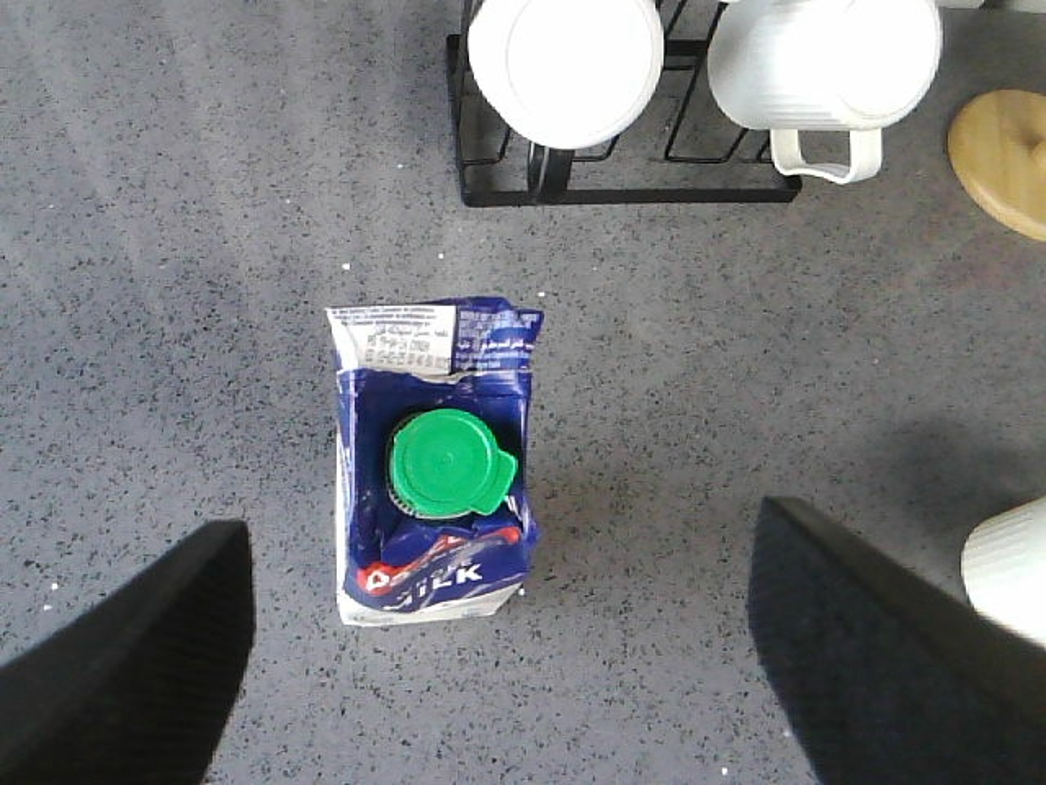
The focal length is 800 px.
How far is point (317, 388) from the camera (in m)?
0.440
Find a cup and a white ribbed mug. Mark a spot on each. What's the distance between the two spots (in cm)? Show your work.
Cup: at (1004, 555), depth ~ 41.6 cm
White ribbed mug: at (796, 66), depth ~ 40.9 cm
Offset across the image ~ 27.2 cm
Depth offset = 41.6 - 40.9 = 0.7 cm
Total distance = sqrt(offset across the image**2 + depth offset**2) = sqrt(27.2**2 + 0.7**2) = 27.2 cm
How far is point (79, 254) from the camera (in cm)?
45.1
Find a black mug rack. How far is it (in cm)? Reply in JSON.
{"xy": [680, 154], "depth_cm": 54.0}
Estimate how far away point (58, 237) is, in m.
0.453
